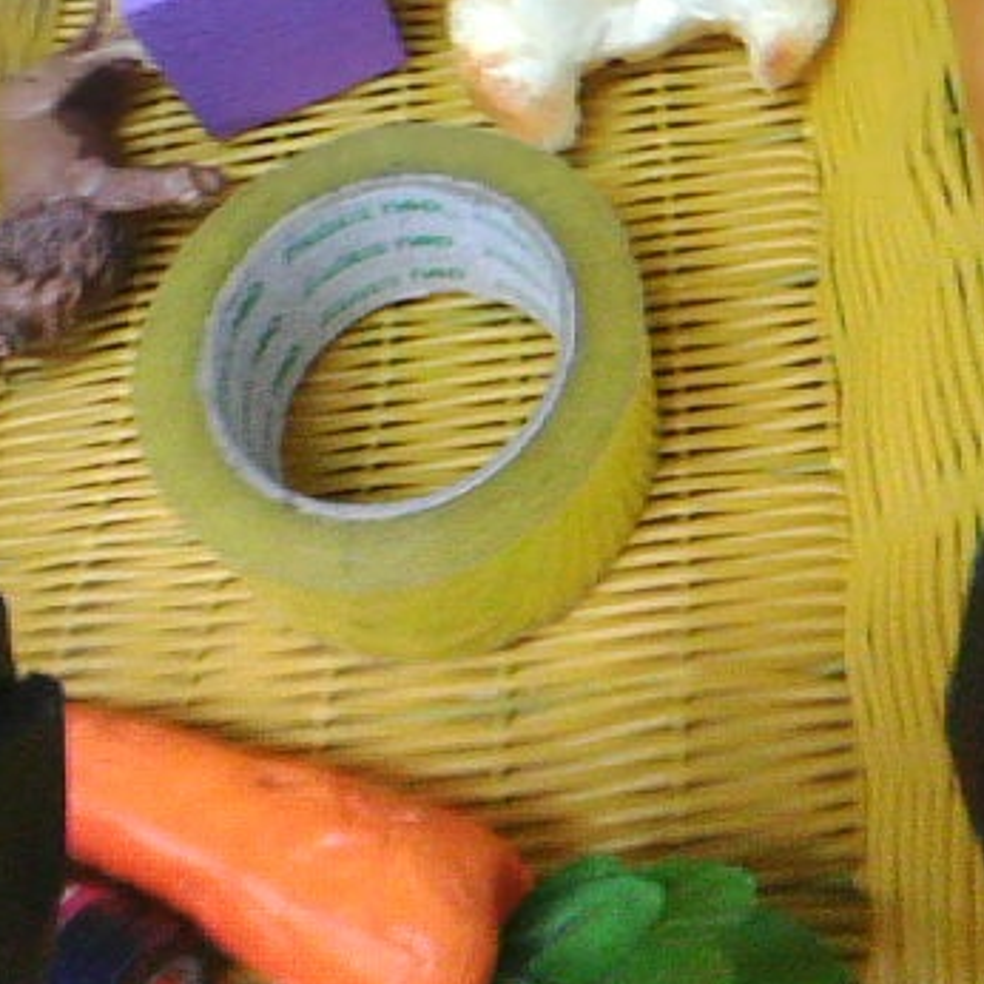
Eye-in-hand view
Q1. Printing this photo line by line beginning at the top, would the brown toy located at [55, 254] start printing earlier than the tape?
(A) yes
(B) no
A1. A

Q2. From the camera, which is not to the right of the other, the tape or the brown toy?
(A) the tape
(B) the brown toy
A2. B

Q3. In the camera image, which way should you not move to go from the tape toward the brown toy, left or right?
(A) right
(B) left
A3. A

